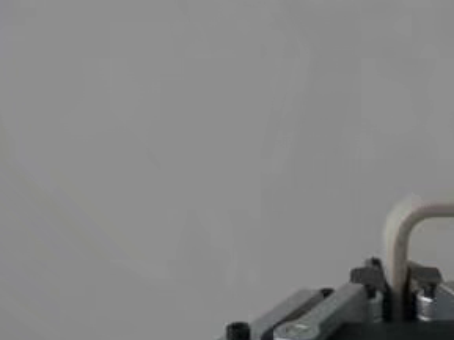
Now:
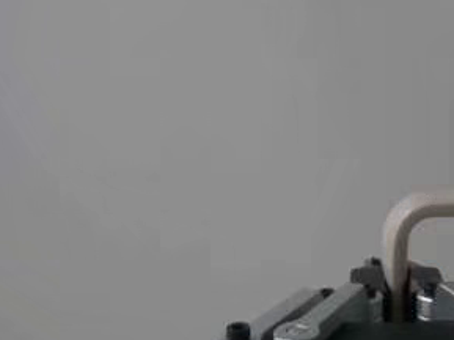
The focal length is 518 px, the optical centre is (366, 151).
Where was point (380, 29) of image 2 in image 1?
out of view
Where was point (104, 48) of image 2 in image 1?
out of view
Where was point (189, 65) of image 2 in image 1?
out of view
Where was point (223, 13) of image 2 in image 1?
out of view
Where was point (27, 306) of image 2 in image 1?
out of view
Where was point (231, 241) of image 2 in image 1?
out of view
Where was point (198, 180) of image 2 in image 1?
out of view
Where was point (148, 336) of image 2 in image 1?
out of view
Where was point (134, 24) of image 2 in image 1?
out of view
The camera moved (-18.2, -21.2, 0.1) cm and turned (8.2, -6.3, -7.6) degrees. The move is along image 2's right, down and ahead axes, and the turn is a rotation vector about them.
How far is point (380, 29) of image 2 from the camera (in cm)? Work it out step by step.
Match in image 1: out of view, so can't triangulate
Depth by eye ≈ 53.3 cm
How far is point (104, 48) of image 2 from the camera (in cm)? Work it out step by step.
Match in image 1: out of view, so can't triangulate
Depth by eye ≈ 59.2 cm
